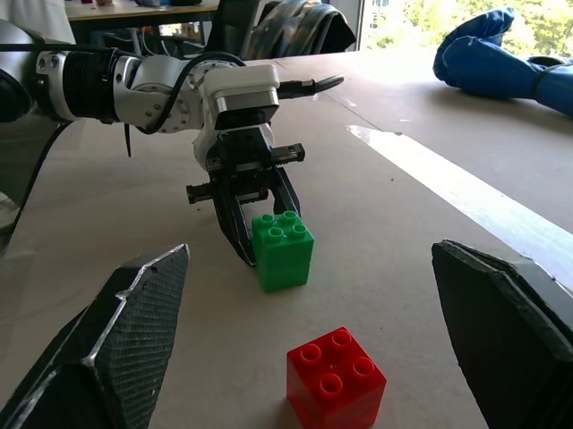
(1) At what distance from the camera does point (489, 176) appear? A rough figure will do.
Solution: 349 millimeters
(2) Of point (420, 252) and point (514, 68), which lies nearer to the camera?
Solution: point (420, 252)
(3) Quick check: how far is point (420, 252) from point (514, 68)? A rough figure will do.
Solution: 413 millimeters
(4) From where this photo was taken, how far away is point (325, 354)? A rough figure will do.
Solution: 153 millimeters
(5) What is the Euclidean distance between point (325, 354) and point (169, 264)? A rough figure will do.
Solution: 93 millimeters
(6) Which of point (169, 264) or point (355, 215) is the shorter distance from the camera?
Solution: point (169, 264)
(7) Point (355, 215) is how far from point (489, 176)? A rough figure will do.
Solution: 158 millimeters
